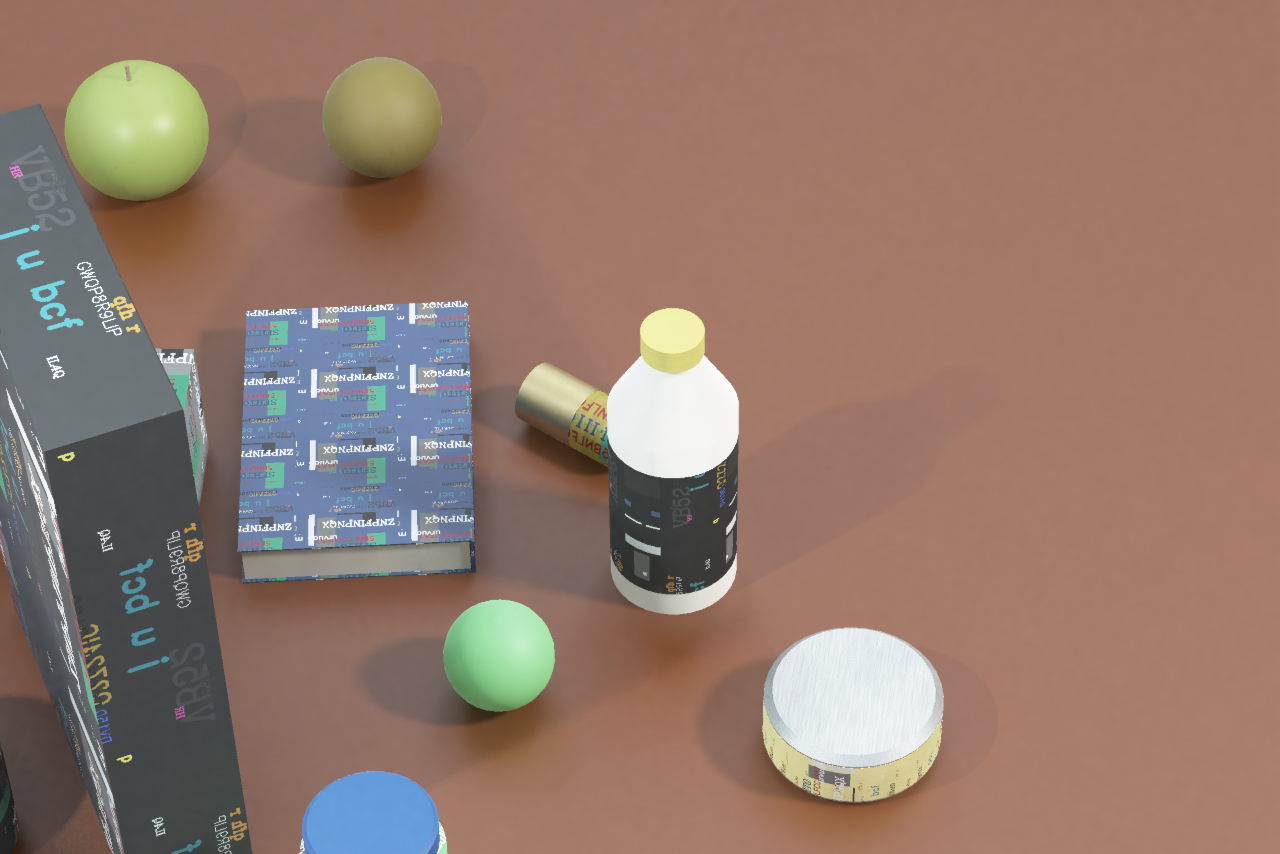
Question: Across, is the bottle bigger than 0.04m?
Answer: Yes

Question: Tell me how wide the book is. I need it in m.
Answer: 0.12m

Question: How much is the width of the ball located at (381, 117)? I need it in m.
Answer: 0.07m

